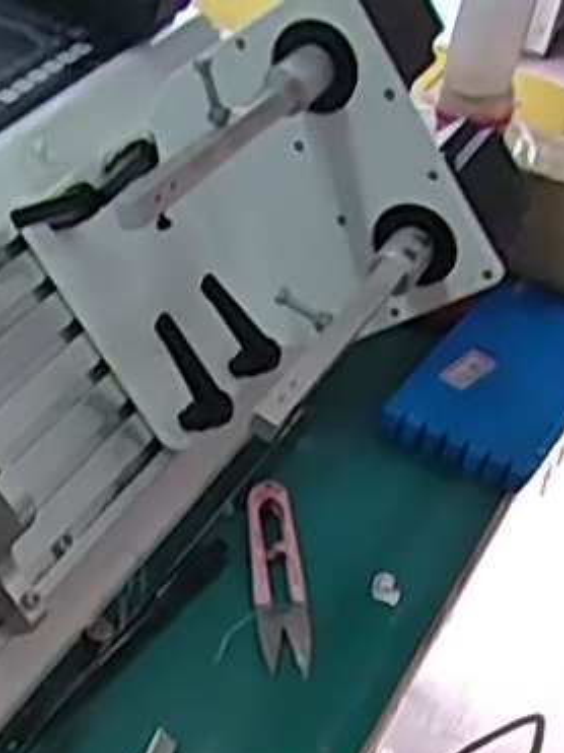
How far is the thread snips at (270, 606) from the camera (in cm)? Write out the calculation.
Opposite edges: (279, 482), (302, 676)
True size: about 8.4 cm
Apparent size = sqrt((302 - 279)^2 + (676 - 482)^2) = 195 px
Focal length: about 1220 px
Depth = focal length * true size / apparent size = 1220 * 8.4 / 195 = 52.6 cm
